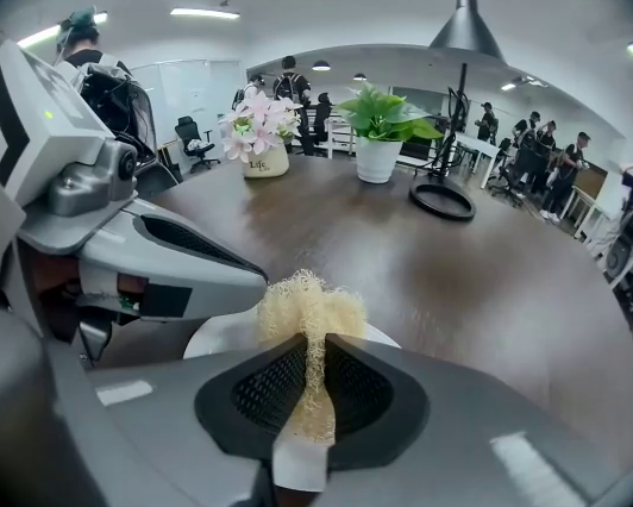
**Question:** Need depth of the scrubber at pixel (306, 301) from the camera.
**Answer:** The scrubber at pixel (306, 301) sits 11.1 centimetres from the camera.

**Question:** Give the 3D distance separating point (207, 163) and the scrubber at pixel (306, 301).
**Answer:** The estimated distance from the scrubber at pixel (306, 301) to point (207, 163) is 451.7 centimetres.

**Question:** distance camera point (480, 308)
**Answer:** The estimated depth of point (480, 308) from the camera is 14.7 centimetres.

